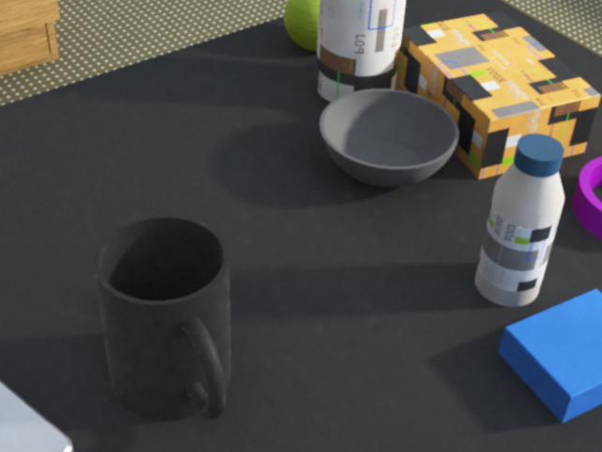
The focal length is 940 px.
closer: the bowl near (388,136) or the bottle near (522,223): The bottle.
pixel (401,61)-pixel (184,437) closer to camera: Pixel (184,437).
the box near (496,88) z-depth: 76.1 cm.
